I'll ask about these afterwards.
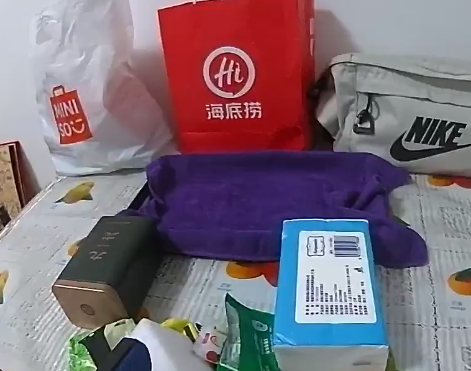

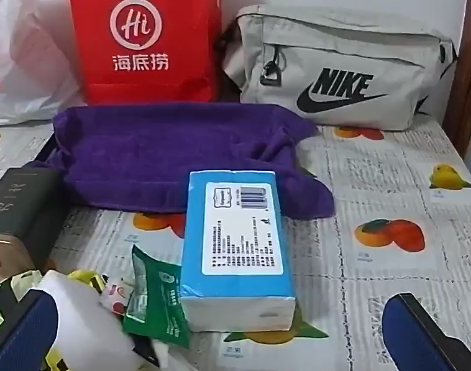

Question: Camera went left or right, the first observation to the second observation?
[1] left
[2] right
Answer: 2

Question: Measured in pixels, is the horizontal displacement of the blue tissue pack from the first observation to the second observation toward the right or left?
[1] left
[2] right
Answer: 1

